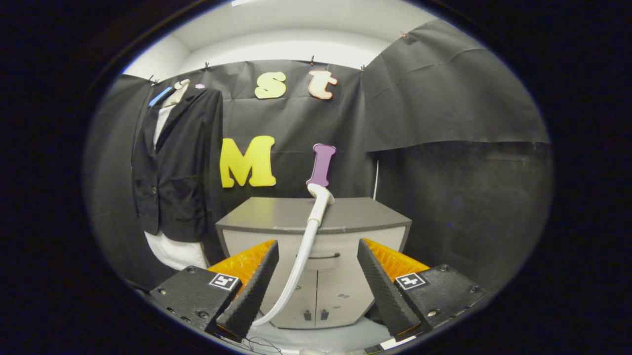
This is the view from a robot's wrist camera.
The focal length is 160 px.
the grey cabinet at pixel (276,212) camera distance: 16.9 in.
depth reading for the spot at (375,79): 27.6 in.
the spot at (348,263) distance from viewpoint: 13.6 in.
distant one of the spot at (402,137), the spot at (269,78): The spot at (269,78).
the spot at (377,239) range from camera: 13.6 in.
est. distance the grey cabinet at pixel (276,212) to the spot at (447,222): 23.0 in.
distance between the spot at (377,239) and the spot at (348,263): 4.0 in.
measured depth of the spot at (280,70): 31.4 in.
